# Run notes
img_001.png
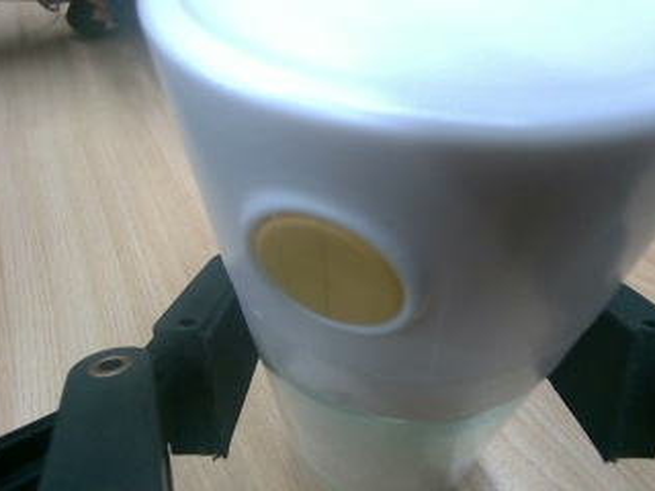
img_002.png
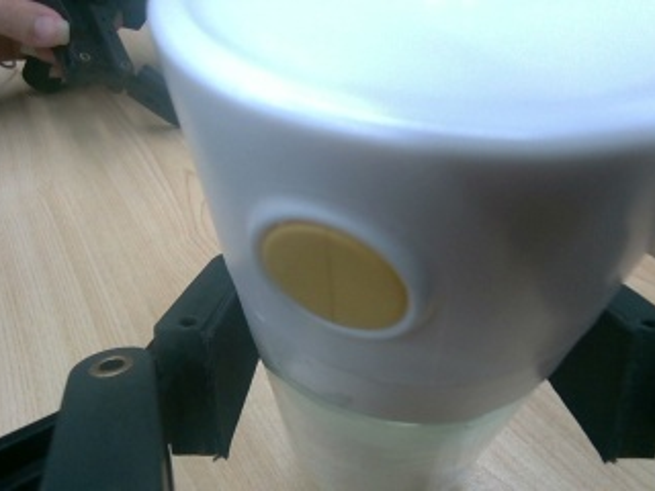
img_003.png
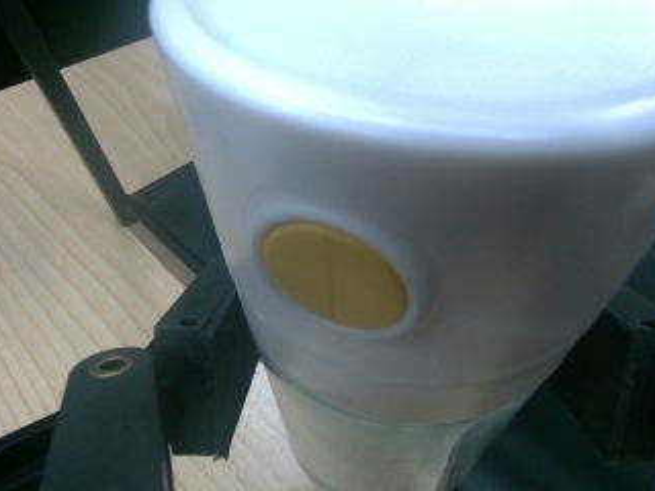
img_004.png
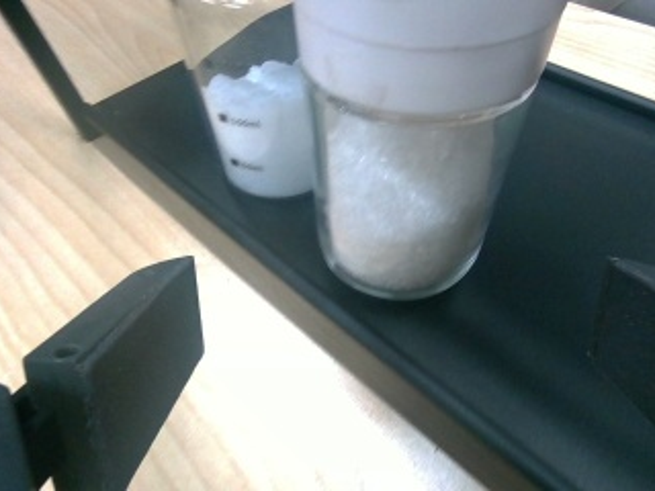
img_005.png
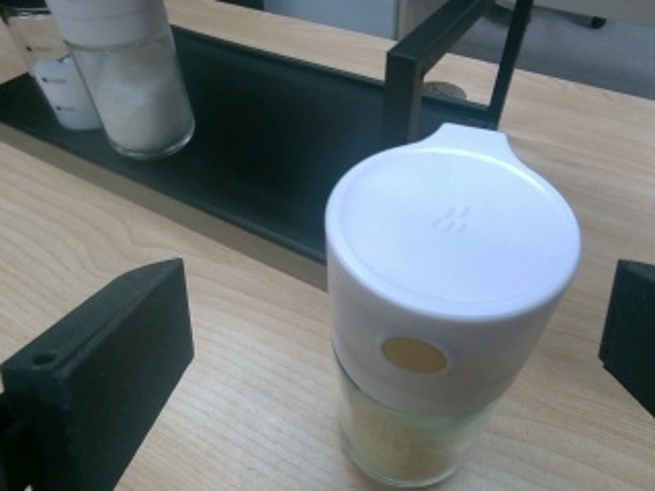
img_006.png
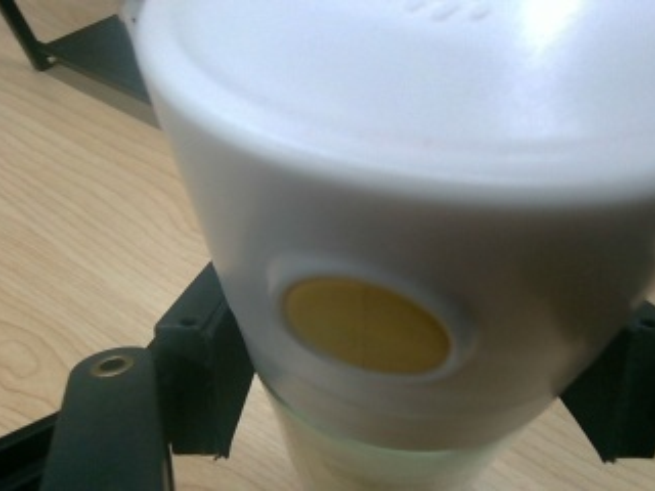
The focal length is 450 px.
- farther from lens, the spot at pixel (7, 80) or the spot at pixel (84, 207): The spot at pixel (7, 80)
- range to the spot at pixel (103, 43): 35.6 centimetres
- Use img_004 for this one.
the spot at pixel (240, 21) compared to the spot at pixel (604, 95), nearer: The spot at pixel (240, 21)
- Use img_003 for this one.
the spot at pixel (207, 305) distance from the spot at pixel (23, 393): 18.7 centimetres
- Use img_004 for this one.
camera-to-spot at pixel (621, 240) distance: 17.4 centimetres
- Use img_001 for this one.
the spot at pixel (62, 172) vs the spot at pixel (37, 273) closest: The spot at pixel (37, 273)
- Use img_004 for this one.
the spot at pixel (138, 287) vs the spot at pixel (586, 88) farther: The spot at pixel (586, 88)
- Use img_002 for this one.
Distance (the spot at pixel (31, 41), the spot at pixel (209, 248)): 15.4 centimetres
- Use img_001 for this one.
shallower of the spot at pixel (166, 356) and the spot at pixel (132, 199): The spot at pixel (166, 356)
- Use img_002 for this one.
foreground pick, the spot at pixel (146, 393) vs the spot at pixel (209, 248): The spot at pixel (146, 393)
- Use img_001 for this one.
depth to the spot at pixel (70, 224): 22.0 centimetres
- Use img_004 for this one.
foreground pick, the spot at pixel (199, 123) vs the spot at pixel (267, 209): The spot at pixel (267, 209)
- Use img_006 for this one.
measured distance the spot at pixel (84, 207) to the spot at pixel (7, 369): 9.9 centimetres
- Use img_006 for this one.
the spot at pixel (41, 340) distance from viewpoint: 20.2 centimetres
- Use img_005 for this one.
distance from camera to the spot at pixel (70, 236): 28.9 centimetres
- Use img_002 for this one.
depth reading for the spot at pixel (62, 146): 29.6 centimetres
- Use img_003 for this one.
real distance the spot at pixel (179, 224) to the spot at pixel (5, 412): 11.6 centimetres
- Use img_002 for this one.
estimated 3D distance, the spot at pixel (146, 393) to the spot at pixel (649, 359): 7.3 centimetres
